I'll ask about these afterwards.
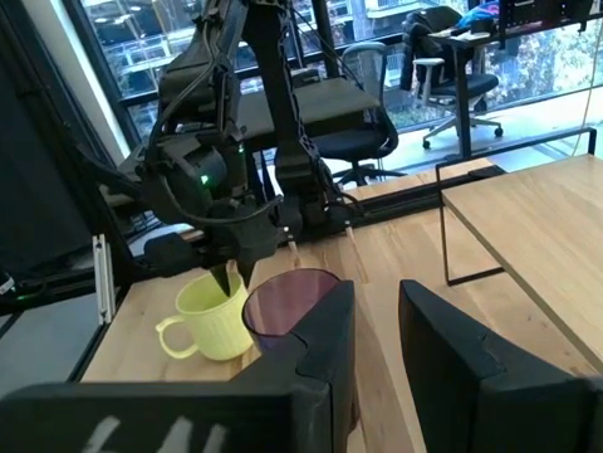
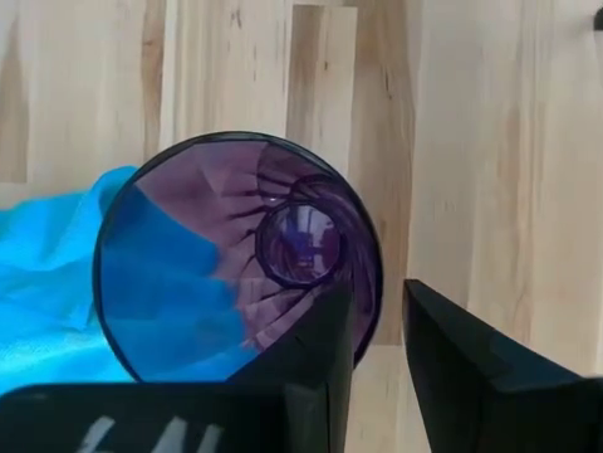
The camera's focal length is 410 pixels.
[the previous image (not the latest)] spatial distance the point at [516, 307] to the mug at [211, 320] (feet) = 1.2
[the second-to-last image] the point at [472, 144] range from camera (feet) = 10.4
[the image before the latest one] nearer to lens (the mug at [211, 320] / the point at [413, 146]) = mug at [211, 320]
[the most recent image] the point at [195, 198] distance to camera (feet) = 0.5
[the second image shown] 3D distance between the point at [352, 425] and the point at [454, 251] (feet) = 0.5
